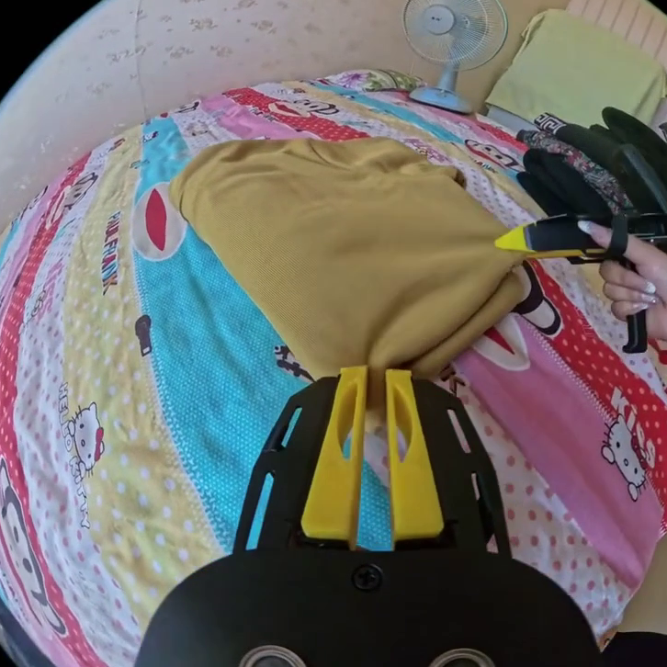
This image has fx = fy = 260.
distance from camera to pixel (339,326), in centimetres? 16.6 cm.
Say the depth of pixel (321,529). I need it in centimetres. 5.5 cm.
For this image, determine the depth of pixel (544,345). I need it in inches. 7.4 in.
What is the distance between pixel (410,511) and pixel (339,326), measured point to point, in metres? 0.122 m.
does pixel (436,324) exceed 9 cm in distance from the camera Yes.
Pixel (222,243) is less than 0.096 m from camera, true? No.
